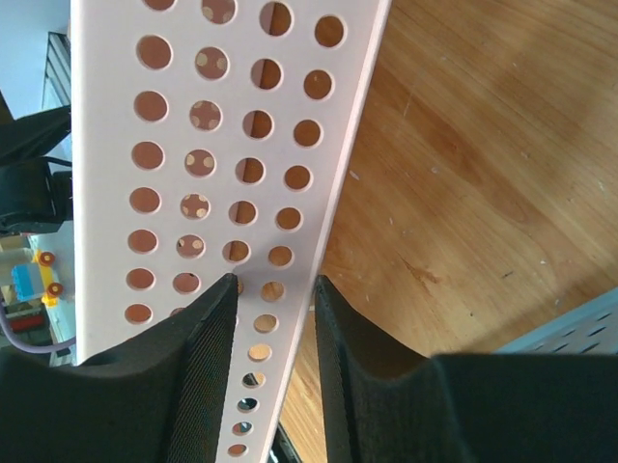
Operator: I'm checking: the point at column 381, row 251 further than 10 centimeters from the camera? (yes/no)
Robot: Yes.
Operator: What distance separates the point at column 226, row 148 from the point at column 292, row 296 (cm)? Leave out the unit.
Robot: 5.9
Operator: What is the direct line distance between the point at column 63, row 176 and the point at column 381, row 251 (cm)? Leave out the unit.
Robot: 42.1
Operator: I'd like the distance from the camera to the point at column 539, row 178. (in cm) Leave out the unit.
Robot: 19.1
